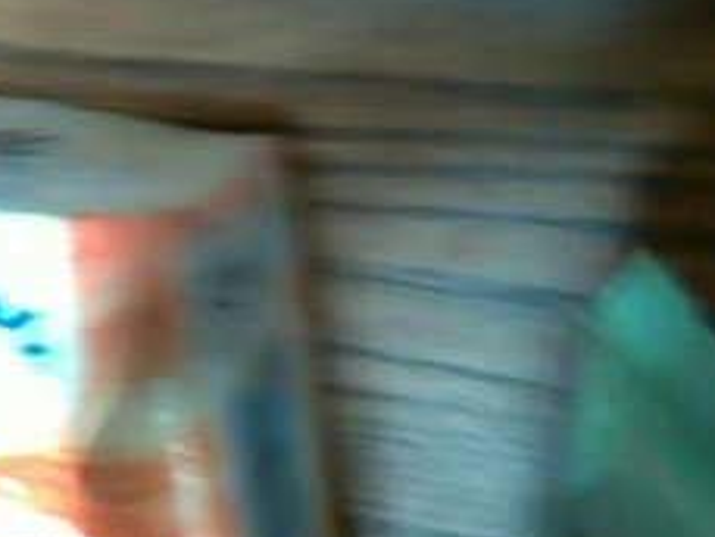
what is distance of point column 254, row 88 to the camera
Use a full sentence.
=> Along the camera's viewing axis, point column 254, row 88 is 0.101 metres out.
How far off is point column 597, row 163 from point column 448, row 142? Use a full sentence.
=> The straight-line distance between point column 448, row 142 and point column 597, row 163 is 0.014 metres.
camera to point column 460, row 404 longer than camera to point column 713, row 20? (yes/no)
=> yes
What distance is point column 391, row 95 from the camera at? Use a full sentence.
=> In this image, the depth of point column 391, row 95 is roughly 0.097 metres.
